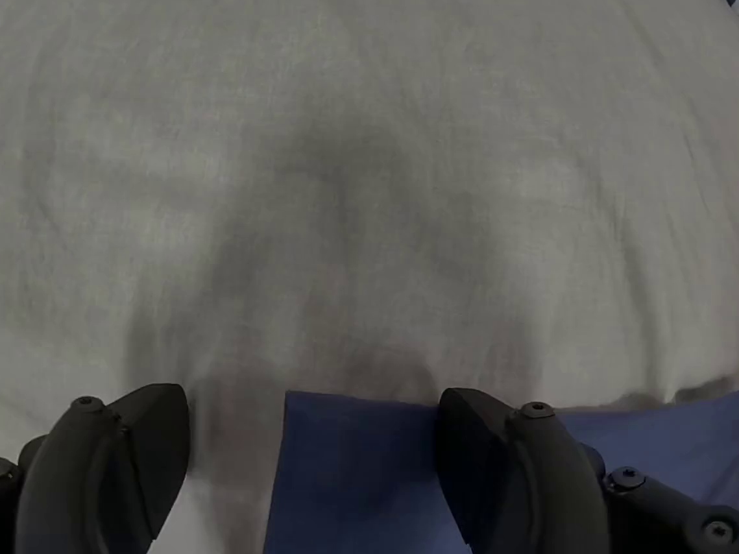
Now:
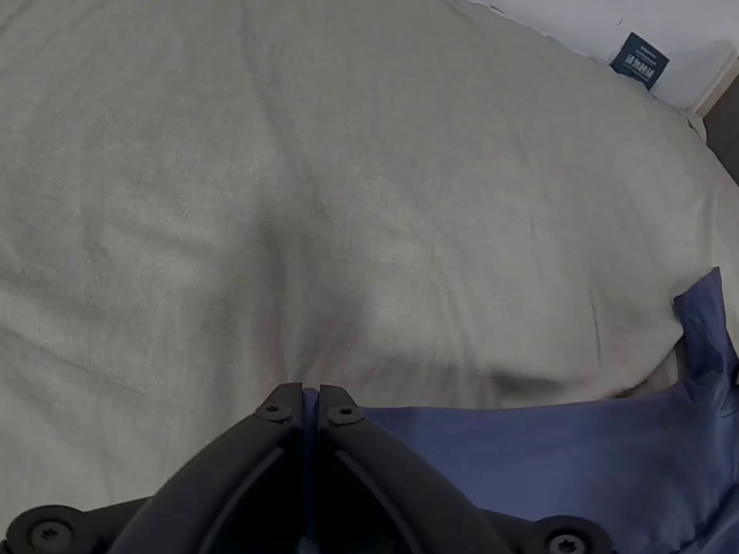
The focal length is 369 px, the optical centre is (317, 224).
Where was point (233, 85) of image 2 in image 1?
out of view
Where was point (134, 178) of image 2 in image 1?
[99, 91]
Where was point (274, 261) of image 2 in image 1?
[335, 204]
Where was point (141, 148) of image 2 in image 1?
[113, 48]
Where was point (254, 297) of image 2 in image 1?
[301, 277]
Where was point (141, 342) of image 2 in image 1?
[101, 371]
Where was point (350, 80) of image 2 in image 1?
out of view
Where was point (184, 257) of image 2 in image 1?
[170, 209]
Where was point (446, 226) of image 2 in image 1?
[599, 139]
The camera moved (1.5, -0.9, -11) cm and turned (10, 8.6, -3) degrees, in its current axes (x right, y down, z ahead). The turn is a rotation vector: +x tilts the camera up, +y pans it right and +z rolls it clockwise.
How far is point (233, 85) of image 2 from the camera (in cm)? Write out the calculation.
Same point in image 1: out of view, so can't triangulate
Depth: about 31.7 cm
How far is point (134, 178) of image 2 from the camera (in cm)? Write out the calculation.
Same point in image 1: (99, 91)
Lens distortion: too large to triangulate
Depth: about 24.5 cm
